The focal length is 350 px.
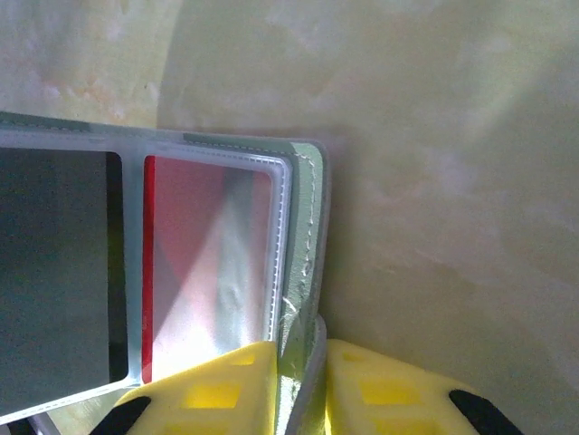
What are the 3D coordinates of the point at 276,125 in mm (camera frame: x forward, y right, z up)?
(97, -4, 25)

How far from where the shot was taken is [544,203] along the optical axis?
0.064 m

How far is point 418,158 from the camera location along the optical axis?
7.6cm

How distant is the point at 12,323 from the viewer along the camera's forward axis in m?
0.097

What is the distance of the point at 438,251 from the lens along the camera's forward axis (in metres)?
0.075

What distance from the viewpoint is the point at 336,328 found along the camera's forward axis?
9.2 cm

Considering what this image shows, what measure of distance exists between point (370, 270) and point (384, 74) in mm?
45

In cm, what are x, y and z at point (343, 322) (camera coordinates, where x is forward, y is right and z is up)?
(9.0, 1.3, -2.7)

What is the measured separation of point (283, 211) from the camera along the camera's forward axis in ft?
0.289

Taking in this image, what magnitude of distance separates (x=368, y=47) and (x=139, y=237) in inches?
3.67

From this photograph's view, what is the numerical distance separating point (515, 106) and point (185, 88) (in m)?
0.095

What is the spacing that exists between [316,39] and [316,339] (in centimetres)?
7.4

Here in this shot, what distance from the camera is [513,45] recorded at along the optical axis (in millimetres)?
64

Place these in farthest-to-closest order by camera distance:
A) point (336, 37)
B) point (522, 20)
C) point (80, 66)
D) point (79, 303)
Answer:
point (80, 66) > point (79, 303) > point (336, 37) > point (522, 20)

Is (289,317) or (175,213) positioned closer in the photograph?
(289,317)

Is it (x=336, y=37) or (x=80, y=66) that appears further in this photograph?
(x=80, y=66)

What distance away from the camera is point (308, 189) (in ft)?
0.279

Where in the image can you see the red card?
(194, 271)
